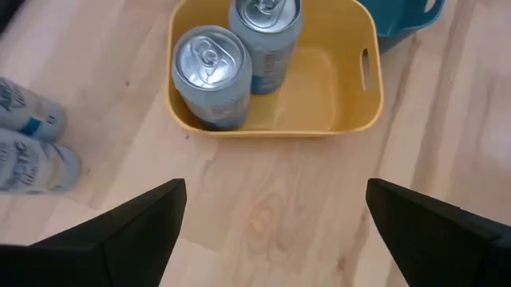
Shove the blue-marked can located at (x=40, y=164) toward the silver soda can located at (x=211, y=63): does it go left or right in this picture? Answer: right
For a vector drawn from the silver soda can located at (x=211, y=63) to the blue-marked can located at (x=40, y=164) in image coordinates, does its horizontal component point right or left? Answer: left
